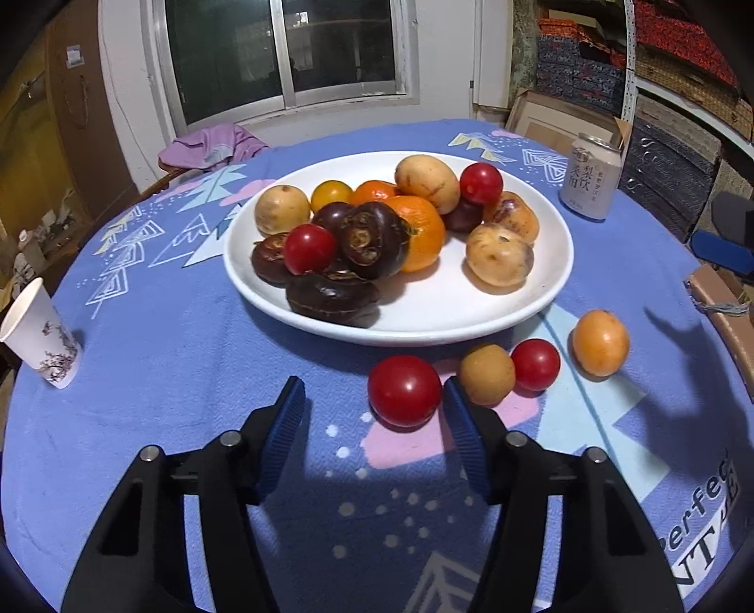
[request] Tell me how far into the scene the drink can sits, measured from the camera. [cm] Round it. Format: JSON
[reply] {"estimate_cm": 21}
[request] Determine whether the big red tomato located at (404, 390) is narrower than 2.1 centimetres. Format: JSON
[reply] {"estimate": false}
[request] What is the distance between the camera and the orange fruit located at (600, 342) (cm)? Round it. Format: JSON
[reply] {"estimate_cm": 12}
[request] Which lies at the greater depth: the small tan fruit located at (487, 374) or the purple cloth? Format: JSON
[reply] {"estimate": "purple cloth"}
